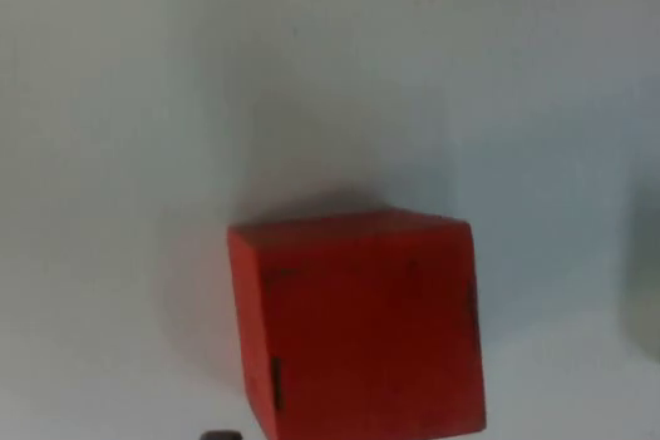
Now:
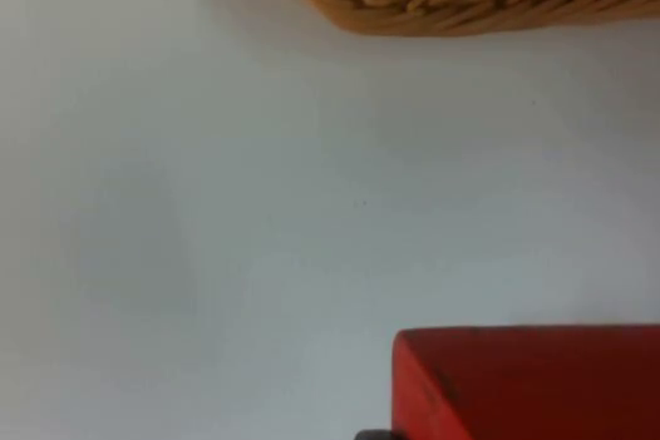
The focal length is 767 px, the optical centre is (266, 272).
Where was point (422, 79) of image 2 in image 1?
out of view
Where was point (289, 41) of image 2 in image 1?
out of view
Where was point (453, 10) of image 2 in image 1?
out of view
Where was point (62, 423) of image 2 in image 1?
[26, 339]
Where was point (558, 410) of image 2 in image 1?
on the gripper
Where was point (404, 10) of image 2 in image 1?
out of view
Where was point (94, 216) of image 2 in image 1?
[38, 40]
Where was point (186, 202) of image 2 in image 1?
[174, 12]
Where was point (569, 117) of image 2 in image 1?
out of view
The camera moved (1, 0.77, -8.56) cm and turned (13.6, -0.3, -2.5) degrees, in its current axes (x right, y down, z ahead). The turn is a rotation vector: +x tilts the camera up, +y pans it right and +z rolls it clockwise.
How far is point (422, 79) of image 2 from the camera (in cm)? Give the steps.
Match in image 1: out of view, so can't triangulate
Estimated depth ≈ 31.2 cm
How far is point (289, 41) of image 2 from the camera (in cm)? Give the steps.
Match in image 1: out of view, so can't triangulate
Estimated depth ≈ 30.4 cm
